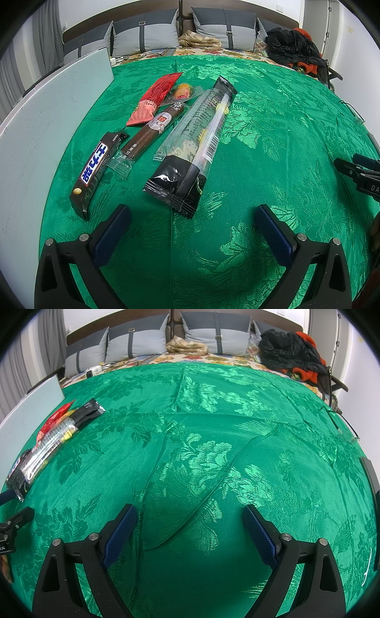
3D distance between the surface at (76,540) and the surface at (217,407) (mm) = 252
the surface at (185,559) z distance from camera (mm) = 95
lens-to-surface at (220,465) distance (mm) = 147
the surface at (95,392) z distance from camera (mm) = 302
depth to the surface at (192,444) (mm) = 166
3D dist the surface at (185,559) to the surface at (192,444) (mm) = 119
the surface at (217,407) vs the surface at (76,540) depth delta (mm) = 118
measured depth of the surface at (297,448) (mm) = 162
